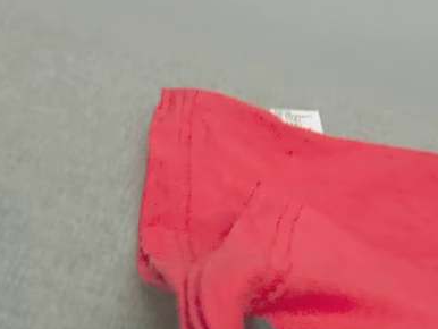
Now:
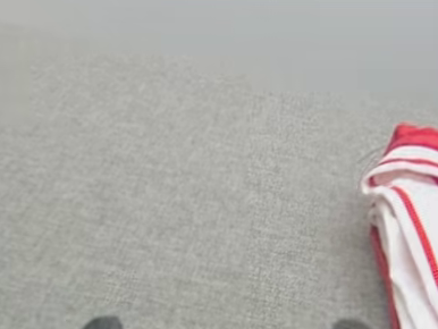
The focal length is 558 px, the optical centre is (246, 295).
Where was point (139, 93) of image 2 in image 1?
[64, 68]
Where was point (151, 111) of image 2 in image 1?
[77, 93]
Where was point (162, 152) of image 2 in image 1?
[86, 150]
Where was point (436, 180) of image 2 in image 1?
moved
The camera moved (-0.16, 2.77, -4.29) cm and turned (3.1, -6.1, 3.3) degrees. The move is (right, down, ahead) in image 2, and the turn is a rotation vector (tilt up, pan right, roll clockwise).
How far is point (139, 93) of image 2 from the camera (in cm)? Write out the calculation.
In image 1: (64, 68)
Lens distortion: small
Corrected for the turn = (64, 68) rotated by (-3.1, 6.1, -3.3) degrees = (119, 117)
Shift in y = 117 − 93 = 24 px
Pixels from centre = 117 − 295 = -178 px
Depth = (focal length × move down − pixels from centre × move ahead) ÷ shift = (558 × 2.77 − (-178) × (-4.29)) ÷ 24 = (1545.66 − 763.62) ÷ 24 = 782.04 ÷ 24 = 32.6 cm
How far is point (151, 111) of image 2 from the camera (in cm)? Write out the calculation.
In image 1: (77, 93)
Lens distortion: small
Corrected for the turn = (77, 93) rotated by (-3.1, 6.1, -3.3) degrees = (132, 139)
Shift in y = 139 − 111 = 28 px
Pixels from centre = 139 − 295 = -156 px
Depth = (focal length × move down − pixels from centre × move ahead) ÷ shift = (558 × 2.77 − (-156) × (-4.29)) ÷ 28 = (1545.66 − 669.24) ÷ 28 = 876.42 ÷ 28 = 31.3 cm
